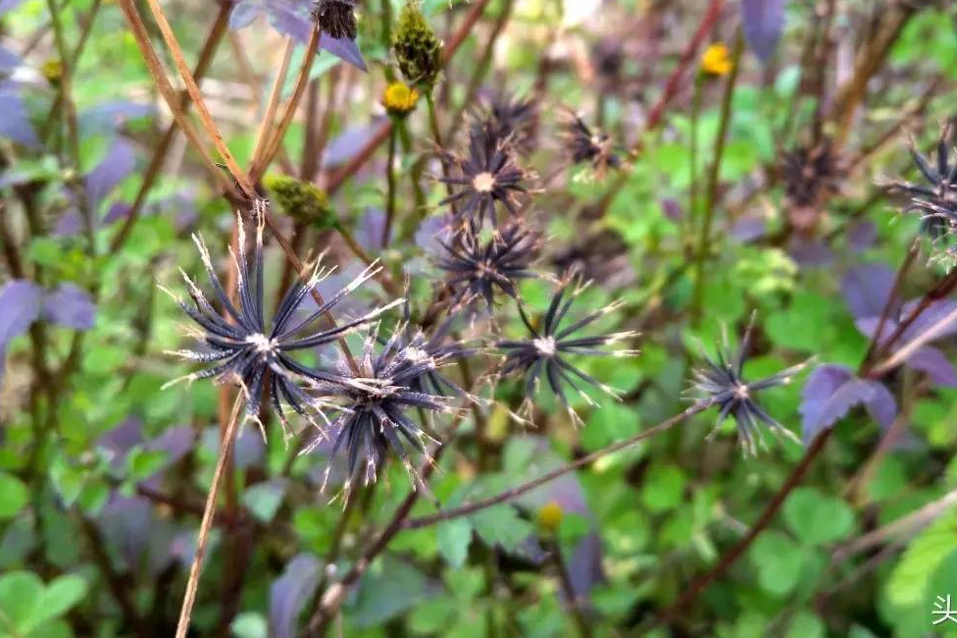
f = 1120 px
[INFO] the spiky seed pod seen at (262, 338) width, estimated (centimetres): 2.4
[INFO] true width of the green flower bud seen at (418, 49) (centimetres): 0.7
[INFO] lens-to-purple leaf seen at (3, 332) distance (centimetres): 17.6
[INFO] real length of the green flower bud seen at (418, 49) (centimetres): 1.2
[INFO] measured distance the purple leaf seen at (3, 332) to the dark purple foliage seen at (842, 398) (centimetres): 13.1
[INFO] line length the green flower bud seen at (418, 49) to the spiky seed pod seen at (262, 338) (centimetres): 4.3
